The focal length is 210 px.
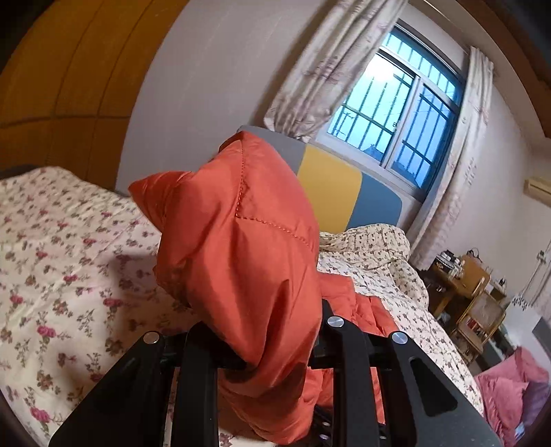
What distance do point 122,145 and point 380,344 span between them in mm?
1910

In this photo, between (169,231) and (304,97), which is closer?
(169,231)

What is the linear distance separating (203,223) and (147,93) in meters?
1.787

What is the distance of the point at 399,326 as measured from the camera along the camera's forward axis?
0.485 meters

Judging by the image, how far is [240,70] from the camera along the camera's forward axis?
3.712 ft

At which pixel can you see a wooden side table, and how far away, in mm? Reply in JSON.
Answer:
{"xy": [455, 286], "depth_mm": 1233}

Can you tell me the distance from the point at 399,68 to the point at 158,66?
1962 millimetres

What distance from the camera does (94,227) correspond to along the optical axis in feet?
1.088

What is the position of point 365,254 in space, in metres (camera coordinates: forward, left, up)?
(1.187, -0.532, -0.147)

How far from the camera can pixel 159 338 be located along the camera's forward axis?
0.065 meters

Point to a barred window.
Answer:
(396, 113)

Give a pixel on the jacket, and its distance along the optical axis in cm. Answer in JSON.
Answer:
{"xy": [241, 247], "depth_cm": 6.8}

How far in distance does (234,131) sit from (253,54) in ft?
1.961

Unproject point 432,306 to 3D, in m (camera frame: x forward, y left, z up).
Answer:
(1.417, -1.384, -0.678)

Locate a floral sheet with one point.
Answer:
[62,275]

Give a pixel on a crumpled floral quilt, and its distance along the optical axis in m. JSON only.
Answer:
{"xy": [372, 254], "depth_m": 1.184}

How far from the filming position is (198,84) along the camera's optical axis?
1161 mm

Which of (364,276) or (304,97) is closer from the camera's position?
(364,276)

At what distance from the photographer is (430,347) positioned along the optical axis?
0.431m

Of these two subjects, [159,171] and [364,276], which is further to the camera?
[159,171]

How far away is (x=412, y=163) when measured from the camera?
1571 millimetres

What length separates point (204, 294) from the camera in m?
0.063
